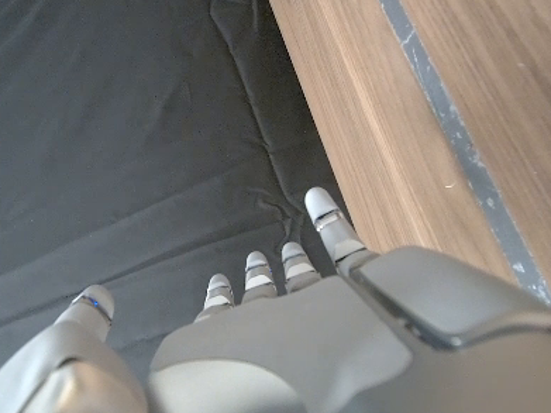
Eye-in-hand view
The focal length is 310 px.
[request] Report the point-to-point distance between the surface at 469,2 and the surface at 85,265.
[reply] 53.2cm
[request] Quick one: the surface at 331,162 nearer the lens than the surface at 469,2?
[reply] no
[request] Could you work out the distance between the surface at 331,162 and the surface at 422,144?
[reply] 21.8cm
[request] Find the depth of the surface at 422,144.
[reply] 27.0cm
